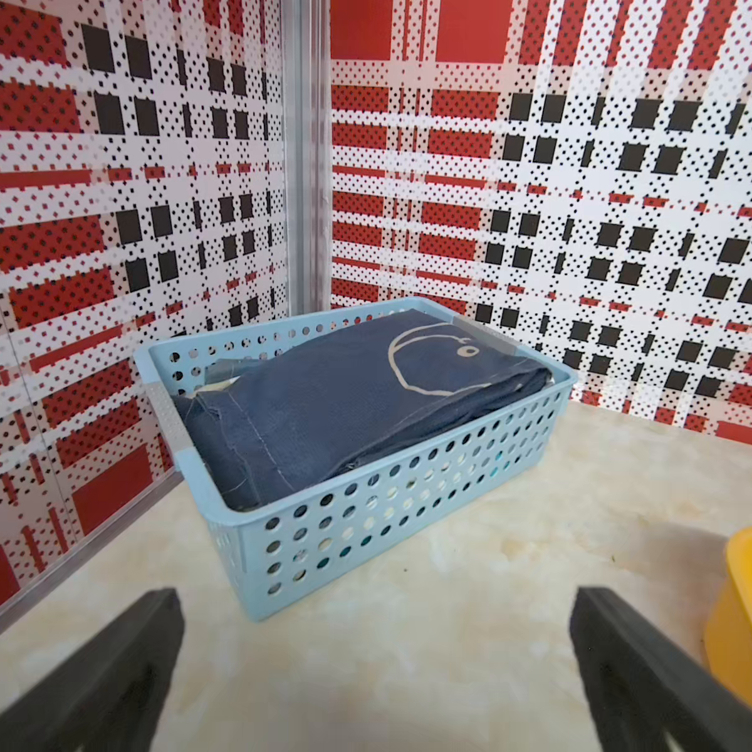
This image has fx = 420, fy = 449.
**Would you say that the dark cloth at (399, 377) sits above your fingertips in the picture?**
Yes.

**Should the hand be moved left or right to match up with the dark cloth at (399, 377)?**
Right.

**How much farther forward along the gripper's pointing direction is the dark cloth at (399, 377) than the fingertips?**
222mm.

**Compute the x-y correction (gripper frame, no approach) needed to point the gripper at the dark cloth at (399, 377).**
Right 19mm; down 61mm.

